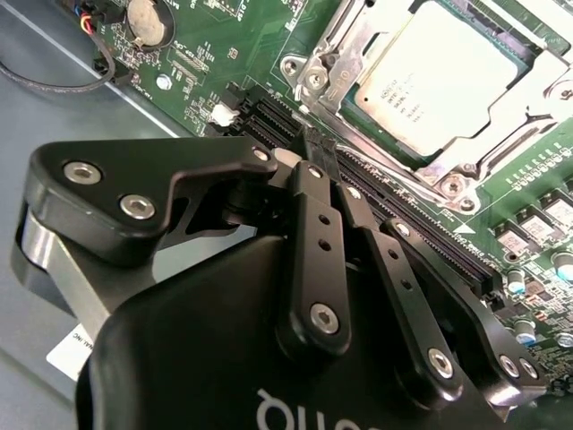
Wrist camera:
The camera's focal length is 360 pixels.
camera to the spot at [526, 190] distance pls
A rough figure will do.
Close to 0.14 m.

How far is the spot at [100, 73] from me, looking through this camera? A rough figure will do.
Looks like 0.18 m.

At what distance from the camera does the spot at [235, 70] appear? A rough figure will do.
Roughly 0.16 m from the viewpoint.

